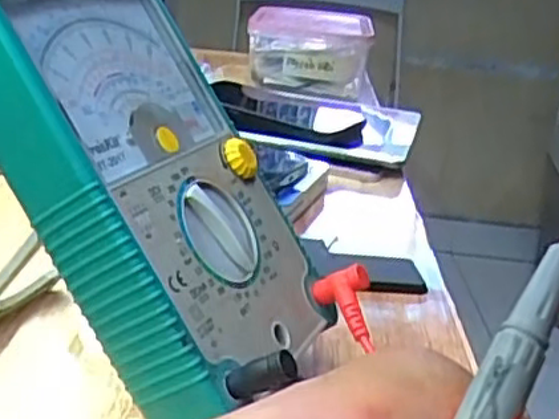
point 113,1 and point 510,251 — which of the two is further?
point 510,251

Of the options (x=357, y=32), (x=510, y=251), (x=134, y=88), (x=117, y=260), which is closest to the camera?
(x=117, y=260)

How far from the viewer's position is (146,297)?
10.09 inches

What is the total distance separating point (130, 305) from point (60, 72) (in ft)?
0.274

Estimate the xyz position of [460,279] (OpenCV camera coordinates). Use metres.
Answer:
(0.519, 0.200, 2.380)

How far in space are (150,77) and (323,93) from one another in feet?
1.806

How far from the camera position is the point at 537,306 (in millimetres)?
163

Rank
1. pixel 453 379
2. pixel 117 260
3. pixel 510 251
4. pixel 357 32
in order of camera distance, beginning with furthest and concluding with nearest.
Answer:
pixel 510 251 > pixel 357 32 > pixel 117 260 > pixel 453 379

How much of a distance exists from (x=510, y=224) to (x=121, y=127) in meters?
2.350

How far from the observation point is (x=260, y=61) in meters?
0.856

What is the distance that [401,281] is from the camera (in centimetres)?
42.7

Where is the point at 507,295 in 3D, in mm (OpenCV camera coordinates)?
(665, 249, 2422)

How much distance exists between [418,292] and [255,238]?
14.3 cm

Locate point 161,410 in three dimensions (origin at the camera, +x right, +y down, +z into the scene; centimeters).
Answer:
(-3.9, 6.6, 26.7)

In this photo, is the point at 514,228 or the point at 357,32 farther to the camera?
the point at 514,228

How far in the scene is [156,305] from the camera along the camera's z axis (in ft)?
0.841

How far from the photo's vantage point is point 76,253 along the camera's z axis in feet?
0.849

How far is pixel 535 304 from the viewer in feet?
0.539

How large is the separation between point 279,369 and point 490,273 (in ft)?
7.380

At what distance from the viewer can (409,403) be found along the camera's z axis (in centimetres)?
16.0

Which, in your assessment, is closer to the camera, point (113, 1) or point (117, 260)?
point (117, 260)

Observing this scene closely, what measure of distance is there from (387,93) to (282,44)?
5.296ft

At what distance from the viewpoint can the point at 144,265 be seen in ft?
0.837
